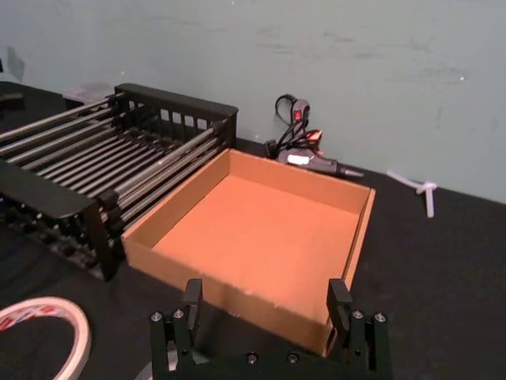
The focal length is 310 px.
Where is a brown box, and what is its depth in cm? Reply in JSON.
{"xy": [264, 229], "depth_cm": 35.8}
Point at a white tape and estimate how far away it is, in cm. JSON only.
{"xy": [44, 306], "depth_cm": 25.5}
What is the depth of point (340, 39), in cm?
40.4
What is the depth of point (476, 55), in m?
0.351
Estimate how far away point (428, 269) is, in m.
0.321
